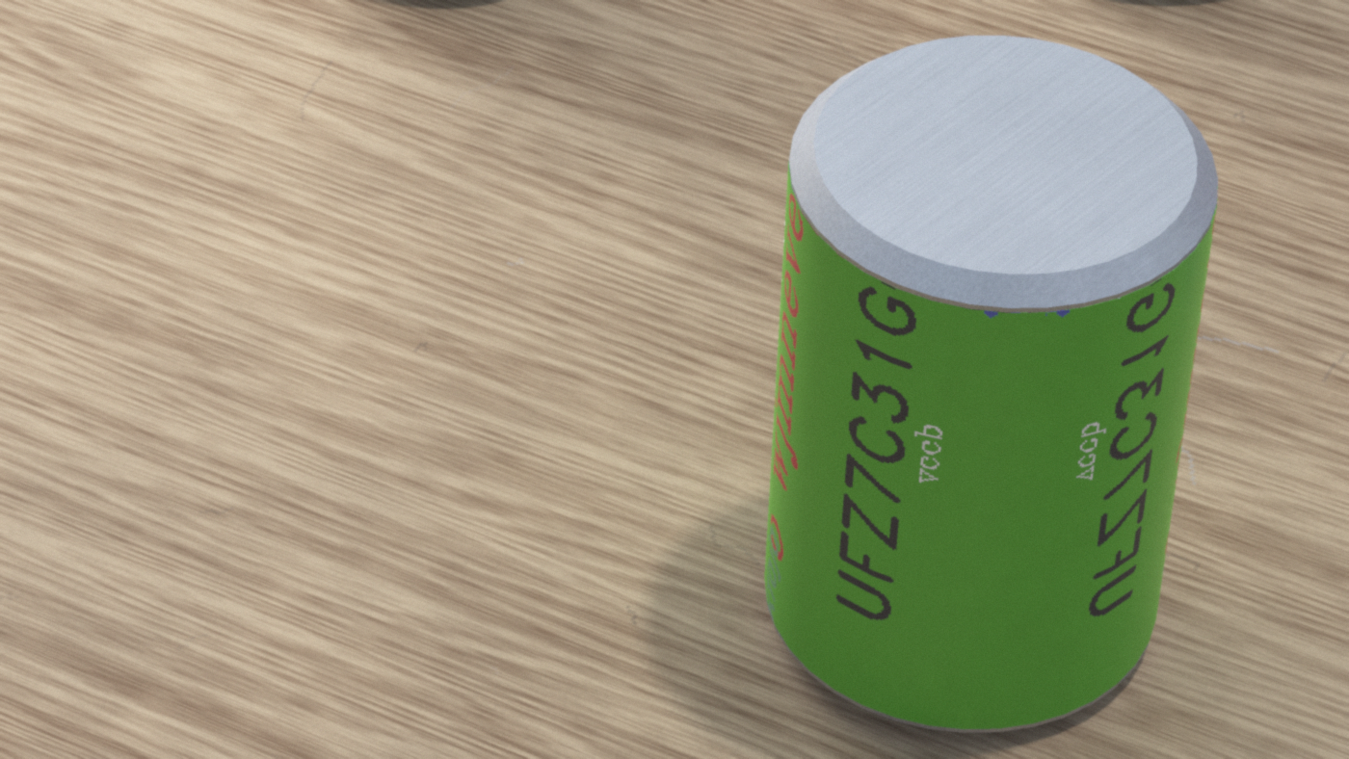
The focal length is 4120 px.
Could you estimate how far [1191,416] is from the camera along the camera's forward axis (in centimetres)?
82.4

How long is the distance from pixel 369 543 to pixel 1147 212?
17.7 cm

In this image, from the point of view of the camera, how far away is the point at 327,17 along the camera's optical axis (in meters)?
0.915

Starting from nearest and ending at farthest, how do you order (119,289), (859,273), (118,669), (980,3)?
(859,273), (118,669), (119,289), (980,3)

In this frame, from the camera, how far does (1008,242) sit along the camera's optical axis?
691mm

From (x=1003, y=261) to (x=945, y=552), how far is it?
62 millimetres

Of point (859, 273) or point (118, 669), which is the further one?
point (118, 669)

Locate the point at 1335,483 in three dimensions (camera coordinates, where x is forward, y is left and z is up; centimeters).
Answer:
(81.1, -13.0, -2.0)

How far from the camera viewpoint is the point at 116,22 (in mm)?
912

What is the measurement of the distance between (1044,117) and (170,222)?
22.3cm

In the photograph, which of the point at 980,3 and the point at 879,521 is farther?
the point at 980,3

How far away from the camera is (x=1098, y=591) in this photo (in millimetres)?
737

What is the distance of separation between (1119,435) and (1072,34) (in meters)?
0.224

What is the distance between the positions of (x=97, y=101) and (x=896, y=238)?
0.260m

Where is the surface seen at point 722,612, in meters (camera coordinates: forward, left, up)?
(0.779, -0.009, -0.044)

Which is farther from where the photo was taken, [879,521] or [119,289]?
[119,289]

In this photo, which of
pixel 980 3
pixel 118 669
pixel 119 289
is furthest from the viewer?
pixel 980 3

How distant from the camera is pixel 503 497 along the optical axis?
2.628 feet

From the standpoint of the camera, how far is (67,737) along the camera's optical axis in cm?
75.0

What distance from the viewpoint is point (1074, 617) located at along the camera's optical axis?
0.738 metres

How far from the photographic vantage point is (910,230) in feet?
2.271

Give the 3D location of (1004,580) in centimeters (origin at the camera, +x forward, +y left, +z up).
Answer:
(72.6, -5.8, -3.5)

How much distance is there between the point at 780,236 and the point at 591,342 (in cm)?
5.2
